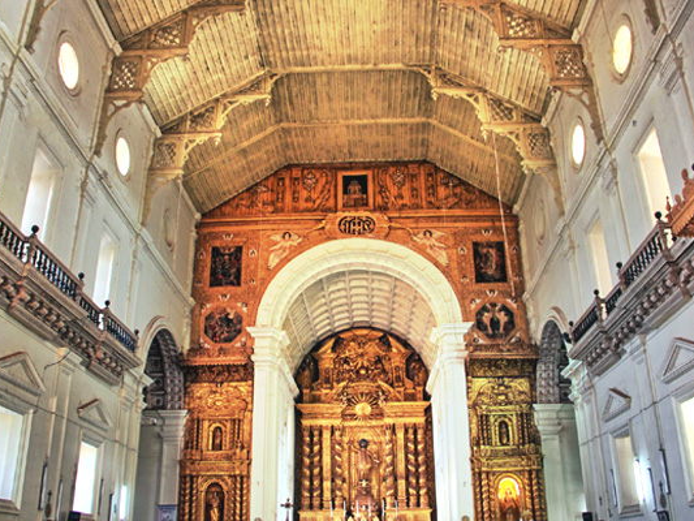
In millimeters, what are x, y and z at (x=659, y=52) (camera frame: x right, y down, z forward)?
(5055, -3359, 11277)

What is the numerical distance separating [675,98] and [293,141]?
46.0 feet

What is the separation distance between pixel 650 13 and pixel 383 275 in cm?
1446

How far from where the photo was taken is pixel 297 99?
21298mm

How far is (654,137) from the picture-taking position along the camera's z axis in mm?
12172

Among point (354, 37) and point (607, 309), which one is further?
point (354, 37)

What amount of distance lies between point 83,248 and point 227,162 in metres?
8.35

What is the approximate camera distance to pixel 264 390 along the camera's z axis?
2095cm

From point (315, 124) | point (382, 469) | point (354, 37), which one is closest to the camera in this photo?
point (354, 37)

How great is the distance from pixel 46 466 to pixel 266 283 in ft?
36.4

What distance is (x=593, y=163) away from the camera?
1468 cm

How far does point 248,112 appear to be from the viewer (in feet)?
68.7

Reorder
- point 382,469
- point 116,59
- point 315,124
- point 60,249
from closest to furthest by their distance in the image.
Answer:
1. point 60,249
2. point 116,59
3. point 315,124
4. point 382,469

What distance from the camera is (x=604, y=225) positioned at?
1438 centimetres

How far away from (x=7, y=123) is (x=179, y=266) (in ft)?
33.6

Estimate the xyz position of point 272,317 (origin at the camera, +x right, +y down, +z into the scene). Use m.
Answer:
(-2.32, 1.77, 21.93)

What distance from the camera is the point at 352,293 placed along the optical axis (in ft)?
86.9

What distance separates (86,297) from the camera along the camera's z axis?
13325mm

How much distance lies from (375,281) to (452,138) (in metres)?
6.10

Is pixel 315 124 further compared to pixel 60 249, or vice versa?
pixel 315 124

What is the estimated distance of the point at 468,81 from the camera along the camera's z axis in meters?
19.0

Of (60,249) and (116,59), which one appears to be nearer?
(60,249)

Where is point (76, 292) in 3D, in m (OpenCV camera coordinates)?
(-4.94, 0.58, 12.82)
